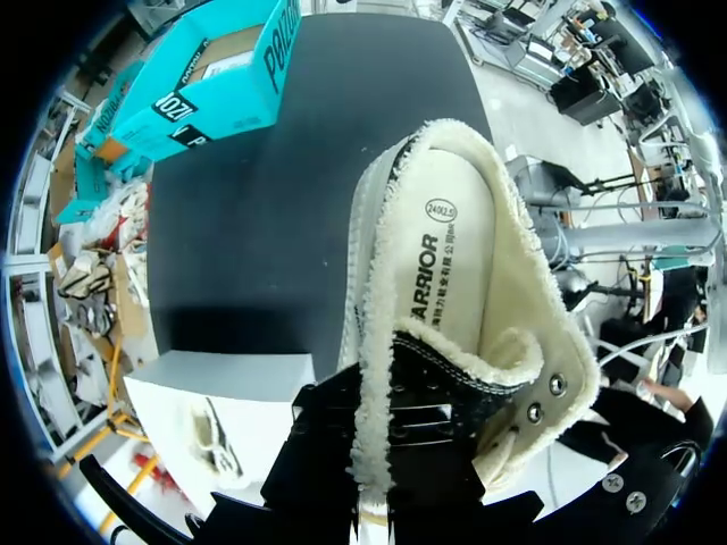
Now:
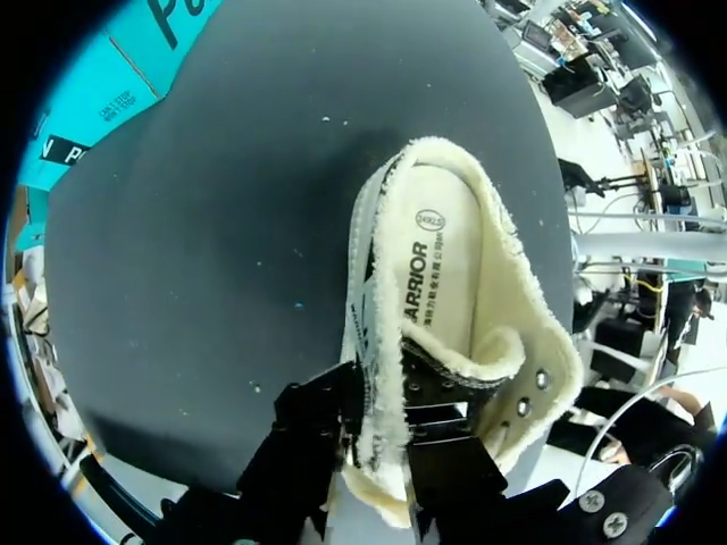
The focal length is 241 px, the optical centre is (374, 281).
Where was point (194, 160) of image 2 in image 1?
[302, 161]
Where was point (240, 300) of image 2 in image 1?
[324, 221]
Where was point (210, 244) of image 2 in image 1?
[312, 198]
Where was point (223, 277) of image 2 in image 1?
[317, 212]
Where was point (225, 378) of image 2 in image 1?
[309, 259]
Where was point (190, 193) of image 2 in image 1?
[301, 176]
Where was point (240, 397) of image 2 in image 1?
[315, 269]
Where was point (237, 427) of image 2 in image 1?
[308, 289]
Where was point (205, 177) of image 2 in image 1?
[309, 170]
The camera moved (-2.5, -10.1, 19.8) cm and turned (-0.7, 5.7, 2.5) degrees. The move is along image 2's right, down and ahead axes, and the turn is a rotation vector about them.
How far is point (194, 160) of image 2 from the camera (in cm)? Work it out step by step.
In image 1: (302, 161)
Lens distortion: too large to triangulate
Estimated depth: about 11.8 cm
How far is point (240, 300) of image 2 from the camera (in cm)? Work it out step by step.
In image 1: (324, 221)
Lens distortion: too large to triangulate
Estimated depth: about 13.5 cm
